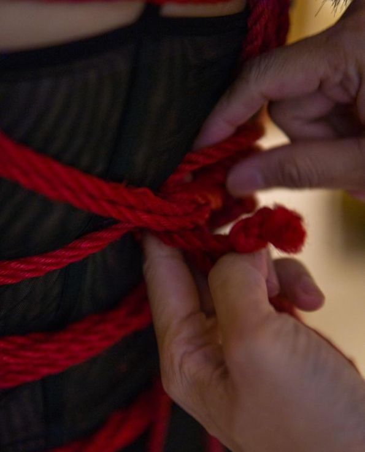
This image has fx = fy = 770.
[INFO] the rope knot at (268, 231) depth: 35 cm
